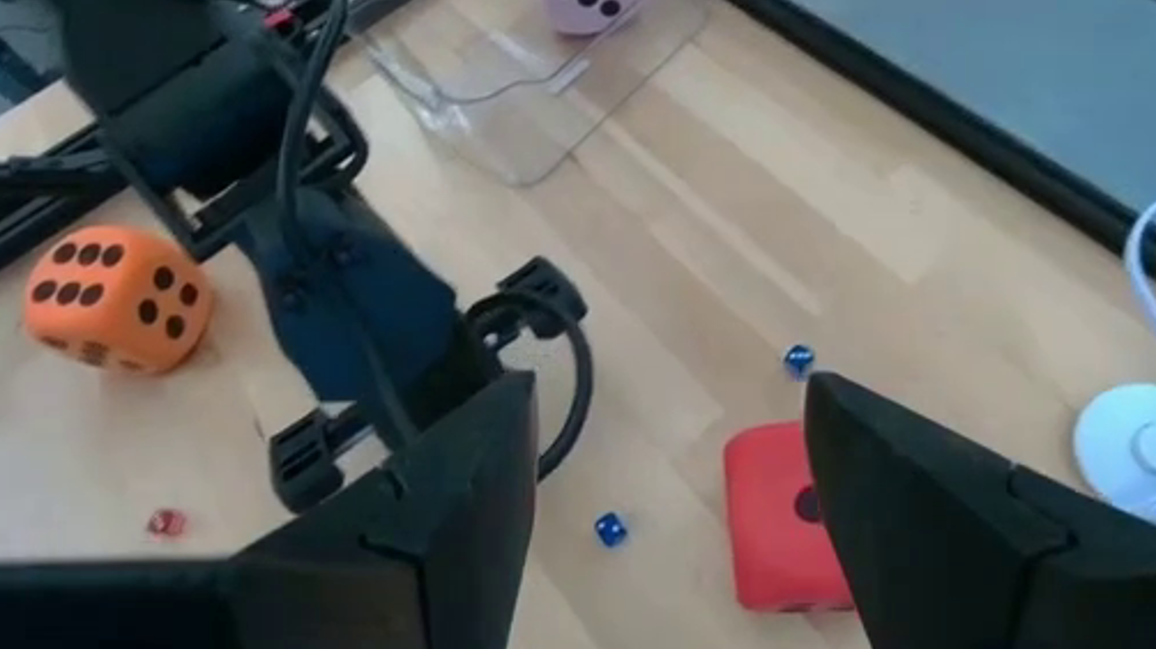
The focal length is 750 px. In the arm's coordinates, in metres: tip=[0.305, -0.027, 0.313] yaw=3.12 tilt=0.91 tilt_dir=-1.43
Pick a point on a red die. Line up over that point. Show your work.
Red die: pixel (786, 567)
Going straight down, the gripper lands at: (758, 627)
Error right in the image ≈ 0.016 m
Error up in the image ≈ 0.017 m
Image right, in the arm's axes = (cos(yaw), sin(yaw)) = (cos(3.12), sin(3.12)) = (-1.000, 0.022)
Image up, in the arm's axes = (-sin(yaw), cos(yaw)) = (-0.022, -1.000)
Move = error right × image right + error up × image up = 0.016 × (-1.000, 0.022) + 0.017 × (-0.022, -1.000) = (-0.016, -0.017) m
New position = tip + move = (0.305, -0.027) + (-0.016, -0.017) = (0.289, -0.044) m
Length of the move = √((-0.016)² + (-0.017)²) = 0.023 m
Already lined up (within 0.02 m)? 0.023 ≥ 0.02, so no
